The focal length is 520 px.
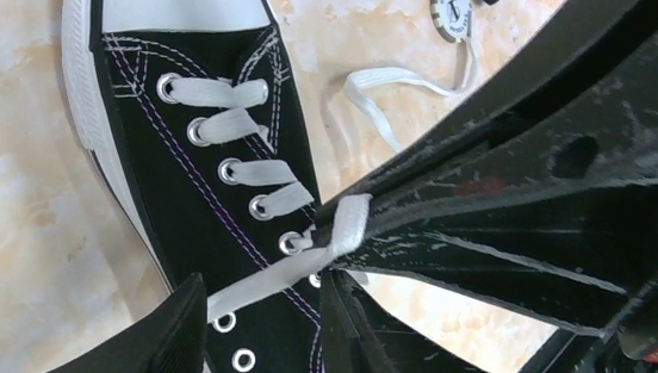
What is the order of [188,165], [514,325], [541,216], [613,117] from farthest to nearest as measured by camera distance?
1. [514,325]
2. [188,165]
3. [541,216]
4. [613,117]

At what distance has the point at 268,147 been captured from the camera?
18.0 cm

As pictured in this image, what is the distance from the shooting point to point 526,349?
385mm

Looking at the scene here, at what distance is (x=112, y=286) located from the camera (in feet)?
0.609

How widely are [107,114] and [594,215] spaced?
0.142 meters

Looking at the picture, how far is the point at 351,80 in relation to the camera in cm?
27.4

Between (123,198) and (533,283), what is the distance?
13.1 centimetres

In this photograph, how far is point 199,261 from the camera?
6.99 inches

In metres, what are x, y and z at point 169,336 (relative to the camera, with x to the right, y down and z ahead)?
(-0.029, 0.028, 0.091)

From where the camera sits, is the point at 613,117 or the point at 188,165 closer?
the point at 613,117

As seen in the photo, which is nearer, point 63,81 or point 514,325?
point 63,81

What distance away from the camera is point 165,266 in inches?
6.86

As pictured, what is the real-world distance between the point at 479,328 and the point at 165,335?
293 mm

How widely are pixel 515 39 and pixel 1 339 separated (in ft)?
1.225

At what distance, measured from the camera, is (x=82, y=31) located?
161 mm

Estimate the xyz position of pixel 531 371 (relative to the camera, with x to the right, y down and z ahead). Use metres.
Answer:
(0.148, 0.137, 0.391)

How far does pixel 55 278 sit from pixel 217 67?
9.5 cm

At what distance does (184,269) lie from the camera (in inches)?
6.91

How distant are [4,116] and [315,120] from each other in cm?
14.1

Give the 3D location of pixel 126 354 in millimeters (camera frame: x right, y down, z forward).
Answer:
(-34, 28, 81)

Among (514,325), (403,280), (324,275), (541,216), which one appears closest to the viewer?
(541,216)

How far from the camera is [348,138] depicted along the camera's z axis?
0.903ft
